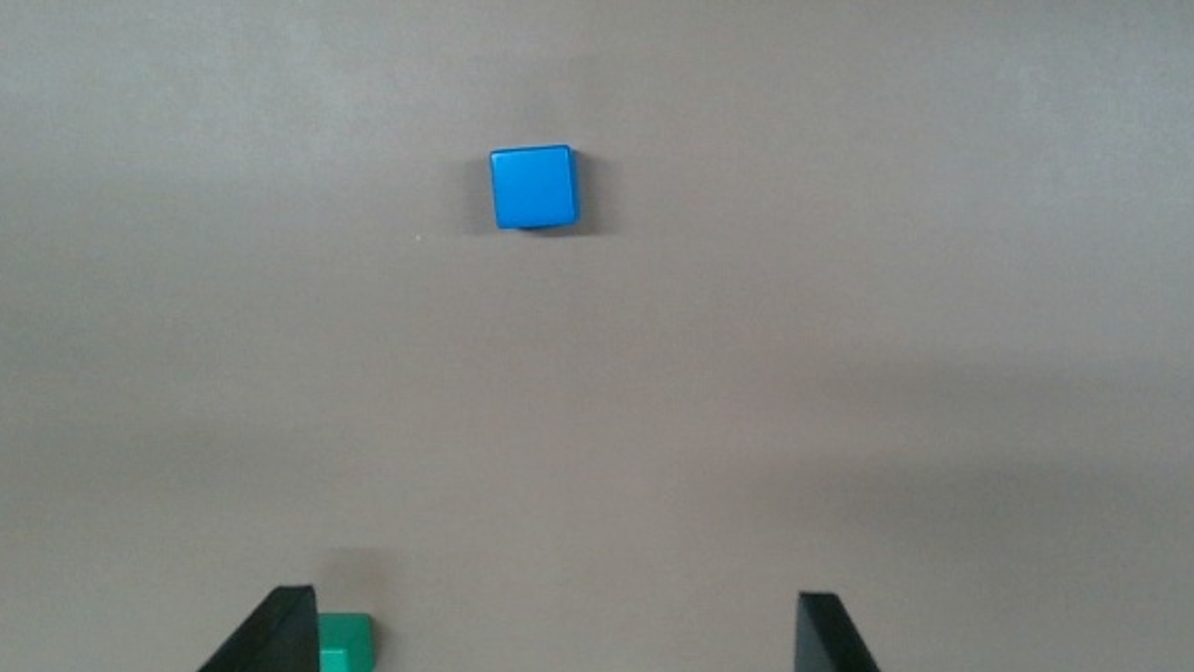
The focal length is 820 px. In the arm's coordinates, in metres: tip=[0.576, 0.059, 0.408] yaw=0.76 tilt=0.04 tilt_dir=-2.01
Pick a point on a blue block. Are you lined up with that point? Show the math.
Blue block: pixel (537, 196)
Spot straight below the gripper: (619, 324)
Gap right in the image: about -0.050 m
Gap up in the image: about 0.090 m
Image right, in the arm's axes = (cos(yaw), sin(yaw)) = (cos(0.76), sin(0.76)) = (0.725, 0.689)
Image up, in the arm's axes = (-sin(yaw), cos(yaw)) = (-0.689, 0.725)
Move = gap right * image right + gap up * image up = -0.050 * (0.725, 0.689) + 0.090 * (-0.689, 0.725) = (-0.098, 0.031) m
Goal = tip + move = (0.576, 0.059) + (-0.098, 0.031) = (0.478, 0.090) m
Distance to move = sqrt((-0.098)^2 + 0.031^2) = 0.103 m
Lined up (within 0.02 m)? 0.103 >= 0.02, so no
